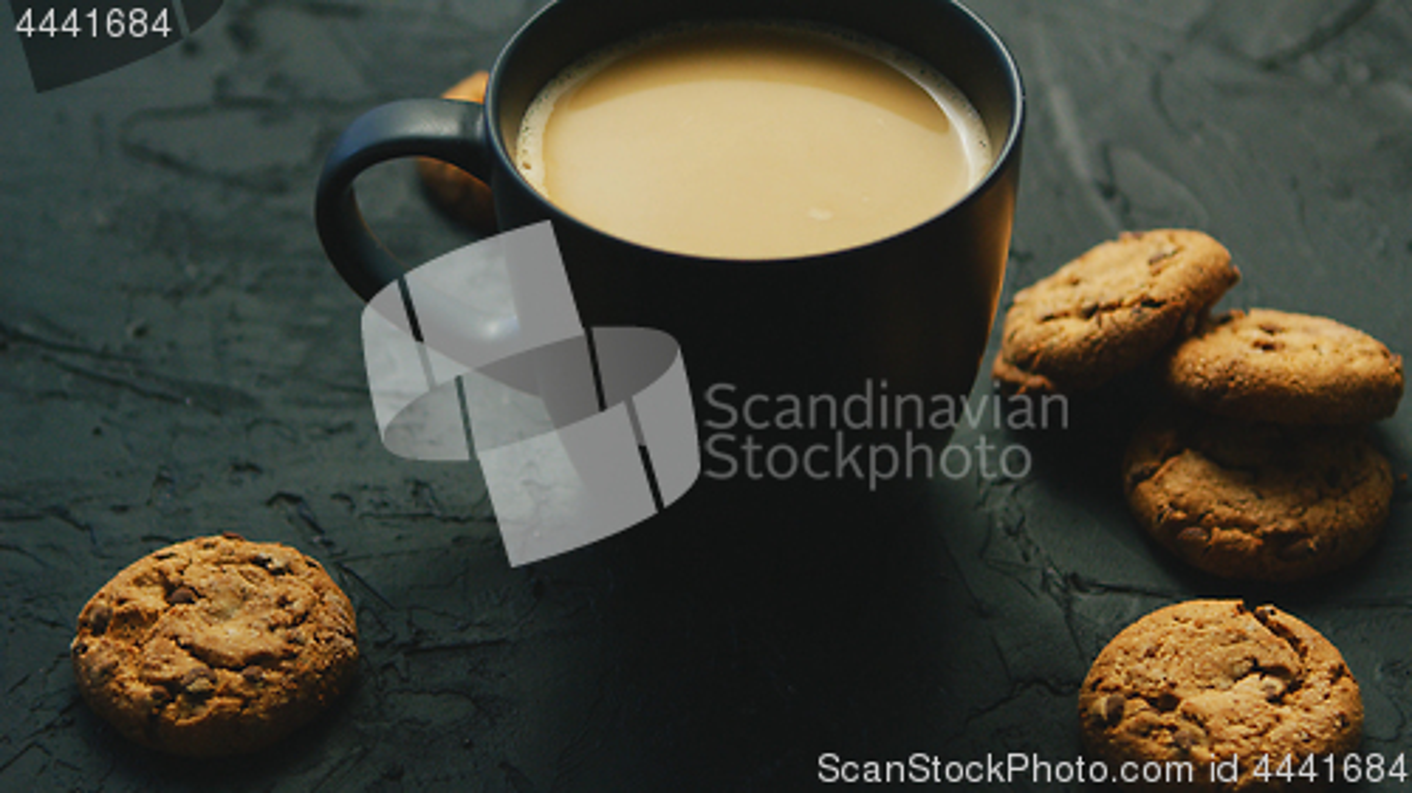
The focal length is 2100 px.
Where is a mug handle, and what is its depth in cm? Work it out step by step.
Location: (388, 145)
Opposite edges: (334, 266), (444, 100)
Span in the image = √((444 - 334)² + (266 - 100)²) = 199 px
Actual span ≈ 3.6 cm
Depth = focal length × actual span / span in the image = 2100 × 3.6 / 199 = 38.0 cm
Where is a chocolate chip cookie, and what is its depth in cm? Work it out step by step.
Location: (216, 647)
Opposite edges: (74, 664), (354, 627)
Span in the image = √((354 - 74)² + (664 - 627)²) = 282 px
Actual span ≈ 5.3 cm
Depth = focal length × actual span / span in the image = 2100 × 5.3 / 282 = 39.5 cm
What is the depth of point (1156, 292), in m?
0.424
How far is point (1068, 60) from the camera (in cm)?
54.9
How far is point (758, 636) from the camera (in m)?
0.416
